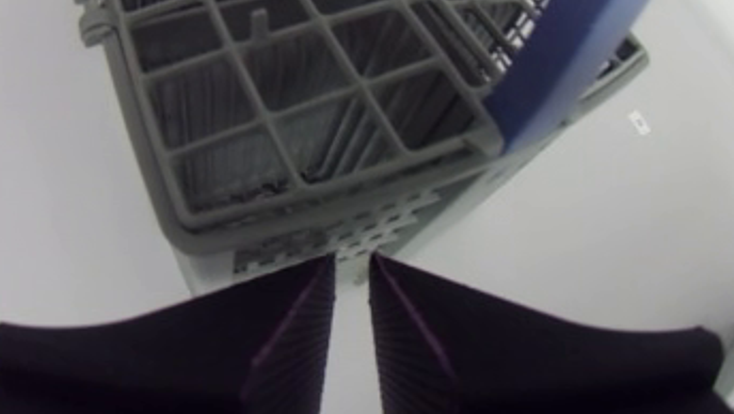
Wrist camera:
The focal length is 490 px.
distance camera the spot at (647,190)
1) 278 millimeters 2) 415 millimeters 3) 125 millimeters 4) 186 millimeters
1
Tell me the distance from the viewpoint to the spot at (336,344).
1) 101 millimeters 2) 191 millimeters 3) 28 millimeters 4) 53 millimeters
2
Please tell me the depth of the spot at (62,73) as seen from the camera.
1) 300 millimeters 2) 200 millimeters 3) 133 millimeters
2
How far is the spot at (20,252) from me, looking through this camera?
1) 89 millimeters 2) 165 millimeters 3) 307 millimeters
2
Report the point-to-point distance between the spot at (647,190) and the spot at (62,73).
1) 347 millimeters 2) 166 millimeters 3) 79 millimeters 4) 725 millimeters
1
Depth of the spot at (543,265) from the viewer?
1) 448 millimeters 2) 234 millimeters 3) 857 millimeters
2
